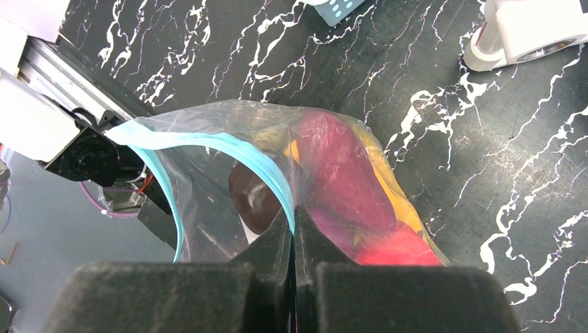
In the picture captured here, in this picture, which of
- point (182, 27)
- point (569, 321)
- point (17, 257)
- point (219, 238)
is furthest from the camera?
point (17, 257)

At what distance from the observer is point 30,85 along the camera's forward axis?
0.562 m

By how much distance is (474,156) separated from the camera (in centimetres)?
31.9

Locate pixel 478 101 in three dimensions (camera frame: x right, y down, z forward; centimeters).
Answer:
(19.2, -6.8, 31.7)

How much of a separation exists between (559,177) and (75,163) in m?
0.508

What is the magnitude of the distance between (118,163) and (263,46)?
0.787ft

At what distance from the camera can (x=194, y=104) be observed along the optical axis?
440mm

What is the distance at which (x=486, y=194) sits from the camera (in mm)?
316

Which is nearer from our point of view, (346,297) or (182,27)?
(346,297)

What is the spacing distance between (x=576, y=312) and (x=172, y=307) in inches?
16.06

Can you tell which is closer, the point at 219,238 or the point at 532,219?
the point at 219,238

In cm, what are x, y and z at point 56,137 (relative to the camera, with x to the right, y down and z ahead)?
(-24.7, -3.0, 32.0)

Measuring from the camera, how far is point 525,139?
0.995 ft

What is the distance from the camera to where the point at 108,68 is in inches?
19.56

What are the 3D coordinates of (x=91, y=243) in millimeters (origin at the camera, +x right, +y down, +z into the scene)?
(-342, 130, 519)

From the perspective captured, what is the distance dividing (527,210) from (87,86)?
644 millimetres

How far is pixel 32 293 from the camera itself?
0.577m

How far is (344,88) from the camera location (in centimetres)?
36.6

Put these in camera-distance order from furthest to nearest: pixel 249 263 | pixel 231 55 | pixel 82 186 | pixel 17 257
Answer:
pixel 17 257, pixel 82 186, pixel 231 55, pixel 249 263

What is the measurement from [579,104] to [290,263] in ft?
1.152

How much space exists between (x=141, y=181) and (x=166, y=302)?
486 millimetres

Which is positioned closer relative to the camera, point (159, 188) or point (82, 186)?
point (159, 188)

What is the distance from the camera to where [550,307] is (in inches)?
11.75
